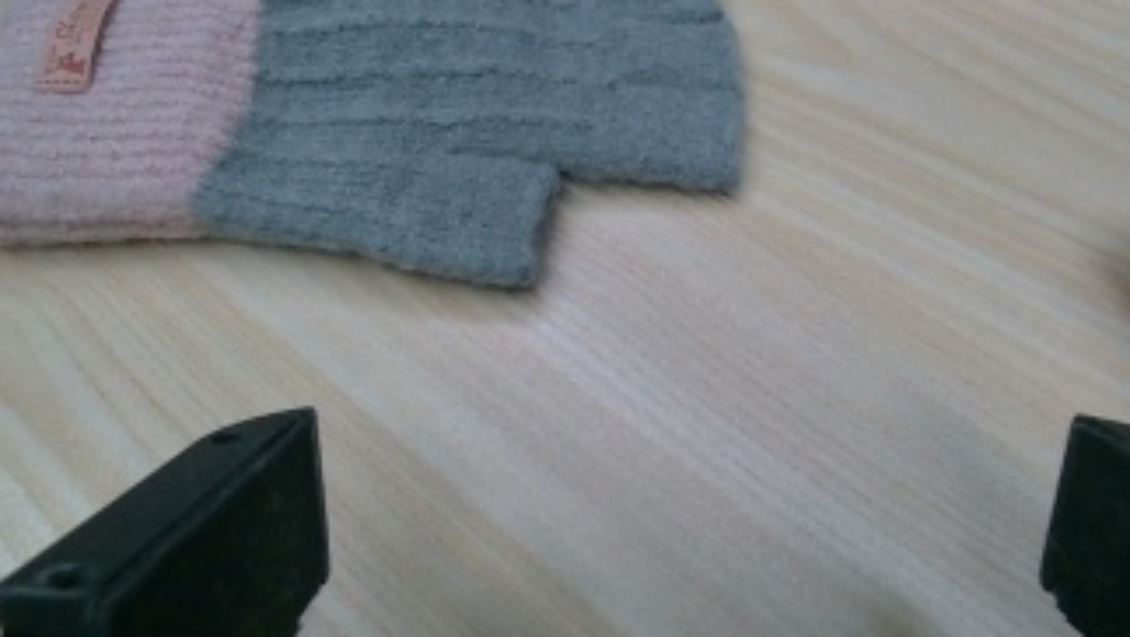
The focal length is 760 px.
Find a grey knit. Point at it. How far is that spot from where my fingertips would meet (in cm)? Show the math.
Where the fingertips would meet: at (667, 422), depth ≈ 11.2 cm
Grey knit: at (470, 75), depth ≈ 16.1 cm
Forward = object depth - fingertip depth = 16.1 - 11.2 = 4.9 cm
Right of the fingertips ≈ -3.8 cm
Down from the fingertips ≈ -7.1 cm
Straight-line distance = sqrt(forward^2 + right^2 + down^2) = sqrt(4.9^2 + (-3.8)^2 + (-7.1)^2) = 9.4 cm
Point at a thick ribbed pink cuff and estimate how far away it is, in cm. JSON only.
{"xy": [64, 166], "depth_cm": 14.1}
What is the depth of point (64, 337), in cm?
14.2
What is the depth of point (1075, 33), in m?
0.179
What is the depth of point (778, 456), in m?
0.128
